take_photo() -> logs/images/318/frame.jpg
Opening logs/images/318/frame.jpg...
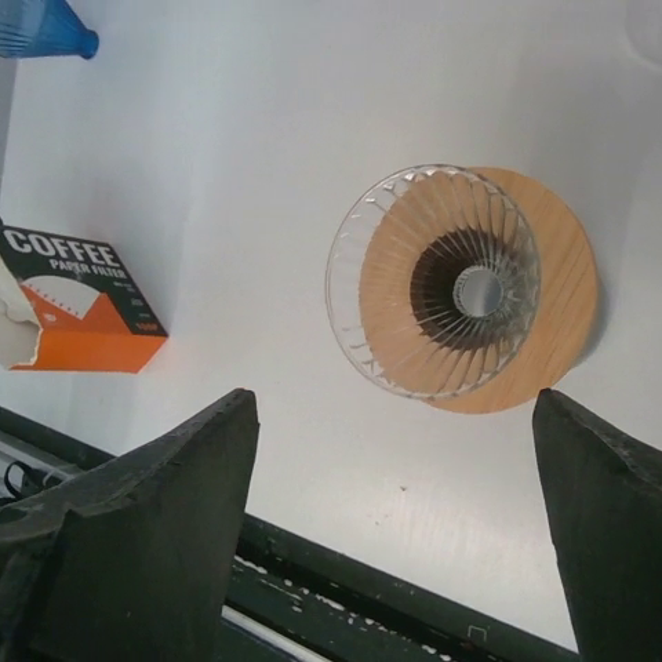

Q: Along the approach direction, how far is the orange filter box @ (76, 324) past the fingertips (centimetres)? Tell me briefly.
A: Estimated 23.2 cm.
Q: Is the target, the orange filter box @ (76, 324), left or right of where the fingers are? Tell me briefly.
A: Easy: left.
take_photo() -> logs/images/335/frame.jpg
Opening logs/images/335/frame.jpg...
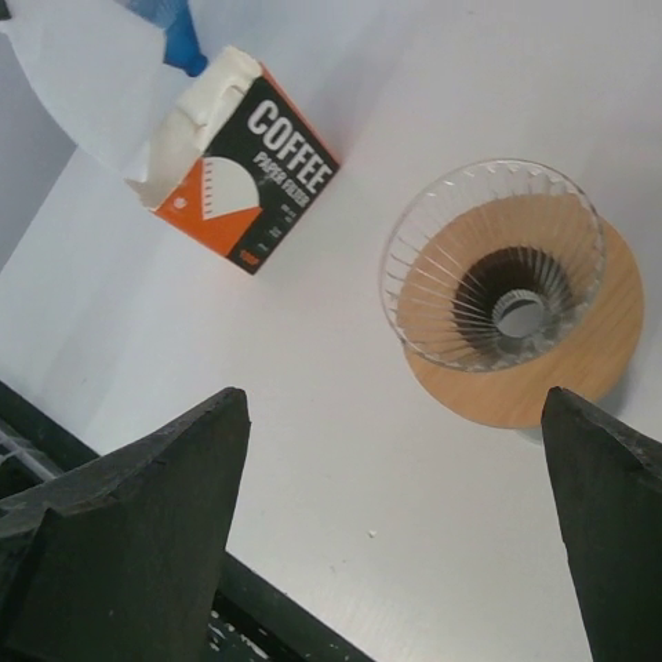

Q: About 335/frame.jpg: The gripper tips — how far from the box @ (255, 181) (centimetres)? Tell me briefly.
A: About 38.9 cm from the box @ (255, 181).
